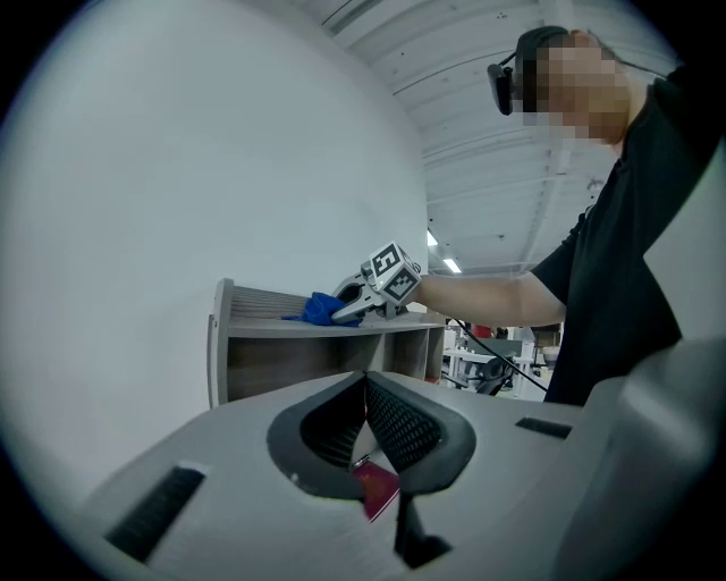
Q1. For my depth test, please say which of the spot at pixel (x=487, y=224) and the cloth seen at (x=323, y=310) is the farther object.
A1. The spot at pixel (x=487, y=224) is the farther one.

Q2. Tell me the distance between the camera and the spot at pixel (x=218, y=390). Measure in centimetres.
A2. The spot at pixel (x=218, y=390) sits about 14.0 centimetres away.

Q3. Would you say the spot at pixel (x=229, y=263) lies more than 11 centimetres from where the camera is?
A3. Yep.

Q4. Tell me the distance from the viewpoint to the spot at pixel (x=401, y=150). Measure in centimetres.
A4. 85.0 centimetres, roughly.

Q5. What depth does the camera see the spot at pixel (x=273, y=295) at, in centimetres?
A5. Approximately 31.4 centimetres.

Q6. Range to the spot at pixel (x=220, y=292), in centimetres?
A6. Somewhere near 16.7 centimetres.

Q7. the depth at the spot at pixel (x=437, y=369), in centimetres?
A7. The spot at pixel (x=437, y=369) sits about 78.7 centimetres away.

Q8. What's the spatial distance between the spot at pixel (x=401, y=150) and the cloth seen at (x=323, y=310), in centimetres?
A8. ~105.5 centimetres

